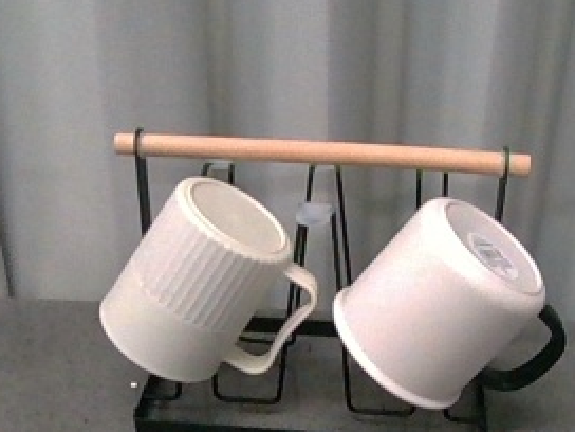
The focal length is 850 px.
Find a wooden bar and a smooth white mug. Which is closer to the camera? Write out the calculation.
Wooden bar: pixel (155, 145), depth ≈ 51.4 cm
Smooth white mug: pixel (451, 291), depth ≈ 43.6 cm
Compare the depths: 43.6 < 51.4
Closer: smooth white mug
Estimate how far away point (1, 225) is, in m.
0.683
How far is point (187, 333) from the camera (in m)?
0.475
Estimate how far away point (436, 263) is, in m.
0.438
